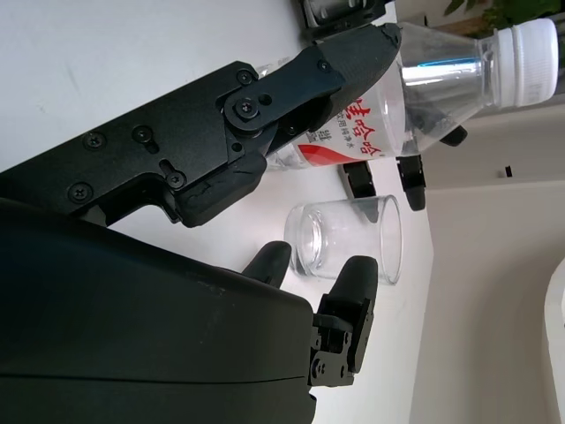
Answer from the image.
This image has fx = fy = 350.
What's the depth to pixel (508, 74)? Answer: approx. 13.8 cm
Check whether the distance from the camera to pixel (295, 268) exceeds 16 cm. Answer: yep
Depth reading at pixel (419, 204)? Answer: approx. 40.2 cm
